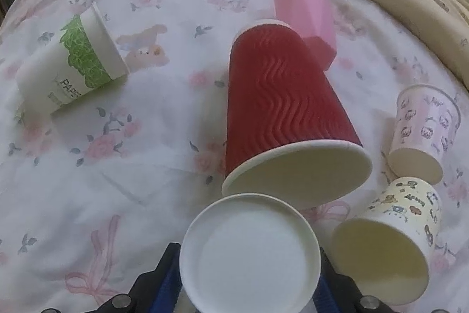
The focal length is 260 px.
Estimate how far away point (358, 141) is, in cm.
12.2
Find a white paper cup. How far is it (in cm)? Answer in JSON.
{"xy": [251, 254], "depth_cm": 9.5}
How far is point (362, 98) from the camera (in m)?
0.24
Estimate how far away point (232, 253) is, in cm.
9.5
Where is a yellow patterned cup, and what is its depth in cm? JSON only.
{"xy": [383, 248], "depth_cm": 13.3}
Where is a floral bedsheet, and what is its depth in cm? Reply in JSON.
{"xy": [55, 212], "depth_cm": 15.1}
